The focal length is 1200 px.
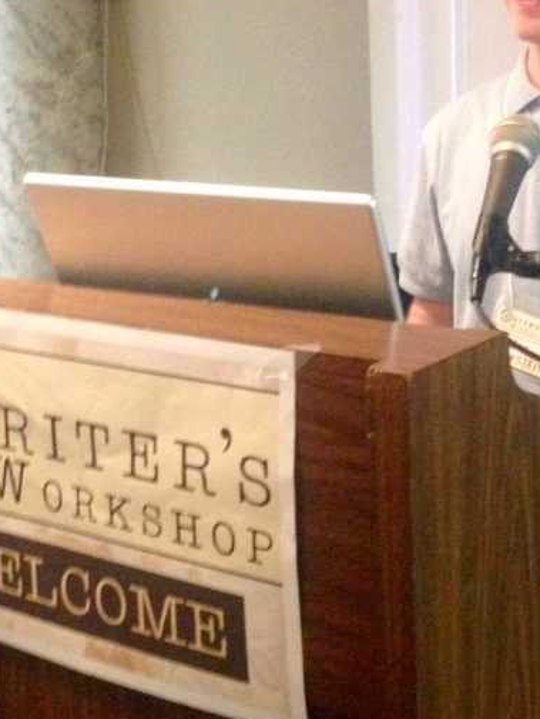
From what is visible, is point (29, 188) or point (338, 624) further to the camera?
point (29, 188)

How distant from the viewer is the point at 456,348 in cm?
72

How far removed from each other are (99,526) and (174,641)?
0.31 feet

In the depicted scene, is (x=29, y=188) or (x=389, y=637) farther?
(x=29, y=188)

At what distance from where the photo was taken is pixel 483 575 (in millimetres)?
771

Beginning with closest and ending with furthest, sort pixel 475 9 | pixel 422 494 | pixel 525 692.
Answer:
pixel 422 494, pixel 525 692, pixel 475 9

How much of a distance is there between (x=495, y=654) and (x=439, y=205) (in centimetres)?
83

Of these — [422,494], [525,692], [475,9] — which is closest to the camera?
[422,494]

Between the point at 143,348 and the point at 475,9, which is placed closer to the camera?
the point at 143,348

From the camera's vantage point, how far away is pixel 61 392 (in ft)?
2.83

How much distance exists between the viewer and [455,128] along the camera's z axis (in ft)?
4.93

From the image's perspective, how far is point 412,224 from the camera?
156 cm

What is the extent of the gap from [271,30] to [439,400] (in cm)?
398

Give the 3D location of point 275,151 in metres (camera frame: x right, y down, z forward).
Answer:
(0.02, -0.80, 4.61)

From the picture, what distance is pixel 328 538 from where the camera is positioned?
0.76 m

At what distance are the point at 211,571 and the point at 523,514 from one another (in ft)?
0.68

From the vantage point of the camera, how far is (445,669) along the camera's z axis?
748 mm

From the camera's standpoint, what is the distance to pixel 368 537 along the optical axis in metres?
0.73

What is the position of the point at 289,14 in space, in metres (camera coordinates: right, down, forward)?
(0.07, -1.29, 4.41)

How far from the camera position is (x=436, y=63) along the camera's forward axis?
3700mm

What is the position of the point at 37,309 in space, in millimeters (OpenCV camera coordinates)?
(-164, -36, 871)

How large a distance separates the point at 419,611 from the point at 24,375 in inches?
13.4

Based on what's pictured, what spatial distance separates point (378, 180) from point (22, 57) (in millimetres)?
1624
